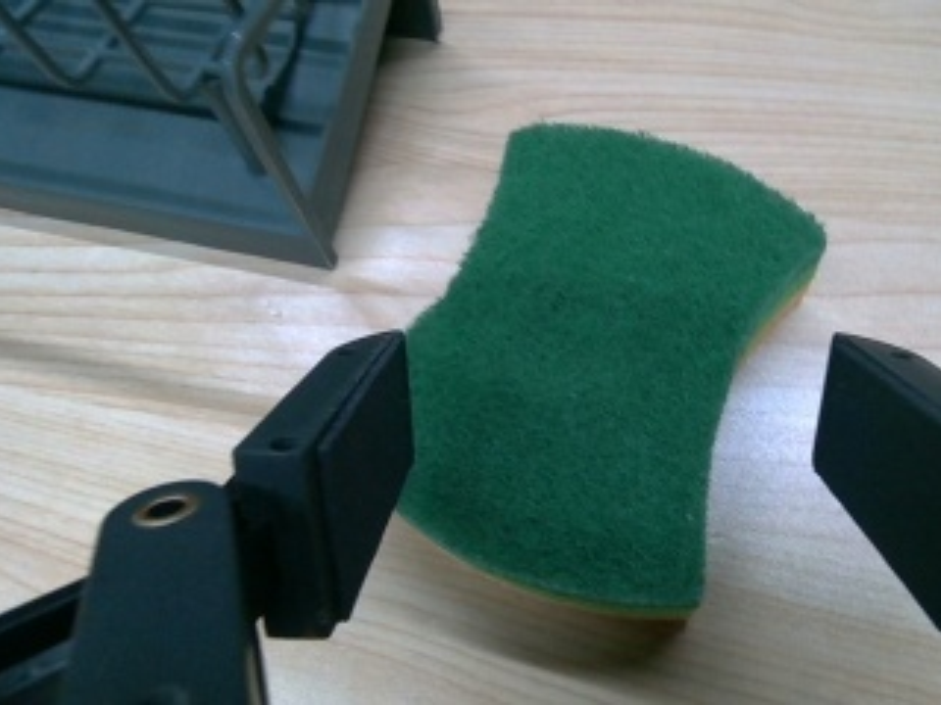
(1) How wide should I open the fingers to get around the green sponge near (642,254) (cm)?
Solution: approximately 5.9 cm
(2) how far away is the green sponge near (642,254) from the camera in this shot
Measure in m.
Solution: approximately 0.132 m
